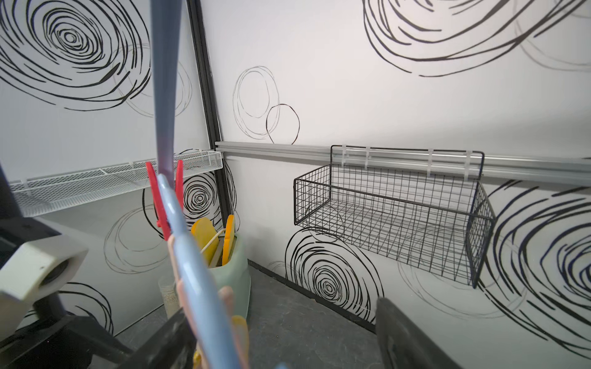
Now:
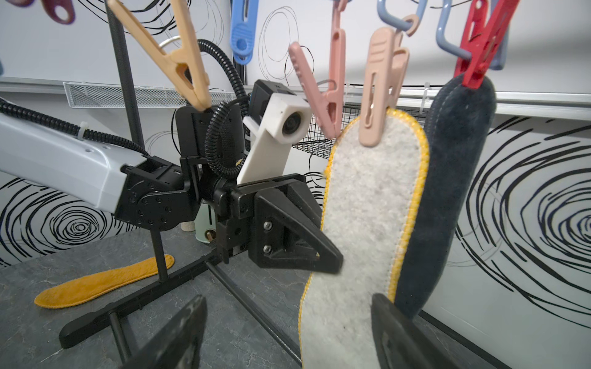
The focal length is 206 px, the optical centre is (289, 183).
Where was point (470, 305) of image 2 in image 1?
[506, 357]
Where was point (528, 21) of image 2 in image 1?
[520, 93]
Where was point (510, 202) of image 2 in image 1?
[528, 254]
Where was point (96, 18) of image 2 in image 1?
[37, 101]
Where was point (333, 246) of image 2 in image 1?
out of view
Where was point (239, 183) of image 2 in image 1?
out of view
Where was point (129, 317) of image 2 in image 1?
out of view
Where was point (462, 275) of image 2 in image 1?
[492, 327]
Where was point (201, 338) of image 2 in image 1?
on the gripper
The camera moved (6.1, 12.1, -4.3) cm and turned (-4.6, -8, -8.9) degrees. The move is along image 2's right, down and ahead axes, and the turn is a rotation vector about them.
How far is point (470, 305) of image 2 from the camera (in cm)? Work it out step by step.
Match in image 1: (506, 357)
Lens distortion: small, but non-square pixels can throw off triangulation
Estimated depth ≈ 40.2 cm
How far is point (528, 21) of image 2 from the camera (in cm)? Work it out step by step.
Match in image 1: (520, 93)
Lens distortion: small, but non-square pixels can throw off triangulation
Estimated depth ≈ 28.3 cm
